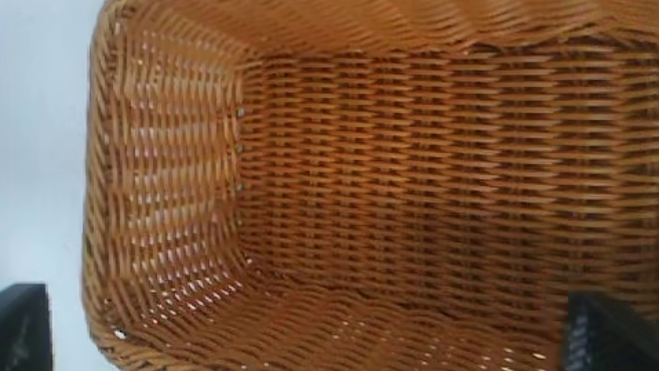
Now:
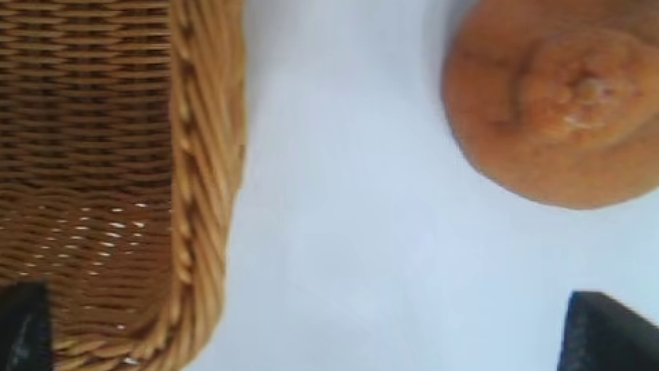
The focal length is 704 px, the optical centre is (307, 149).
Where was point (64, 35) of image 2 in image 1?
[496, 178]
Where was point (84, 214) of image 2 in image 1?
[507, 355]
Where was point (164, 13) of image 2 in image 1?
[610, 164]
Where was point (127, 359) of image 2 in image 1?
out of view
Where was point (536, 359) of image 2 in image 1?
out of view
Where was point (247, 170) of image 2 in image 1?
out of view
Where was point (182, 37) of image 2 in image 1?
out of view
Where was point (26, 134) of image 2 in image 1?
[448, 266]
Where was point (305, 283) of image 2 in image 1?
out of view
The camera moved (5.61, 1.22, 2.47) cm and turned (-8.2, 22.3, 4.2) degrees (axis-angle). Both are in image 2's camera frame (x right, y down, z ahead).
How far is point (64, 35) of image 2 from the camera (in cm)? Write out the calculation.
Same point in image 1: (496, 178)
Lens distortion: small
With the camera's turn undone = (496, 178) rotated by (8.2, -22.3, -4.2) degrees = (215, 73)
Parallax in x = 215 - 64 = 151 px
Pixels from centre = 215 - 307 = -92 px
Depth = (focal length * move right - pixels from centre * move ahead) / parallax = (704 * 5.61 - (-92) * 2.47) / 151 = (3949.44 - (-227.24)) / 151 = 4176.68 / 151 = 27.7 cm
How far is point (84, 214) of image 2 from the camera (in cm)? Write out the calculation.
Same point in image 1: (507, 355)
Lens distortion: small
With the camera's turn undone = (507, 355) rotated by (8.2, -22.3, -4.2) degrees = (236, 239)
Parallax in x = 236 - 84 = 152 px
Pixels from centre = 236 - 307 = -71 px
Depth = (focal length * move right - pixels from centre * move ahead) / parallax = (704 * 5.61 - (-71) * 2.47) / 152 = (3949.44 - (-175.37)) / 152 = 4124.81 / 152 = 27.1 cm
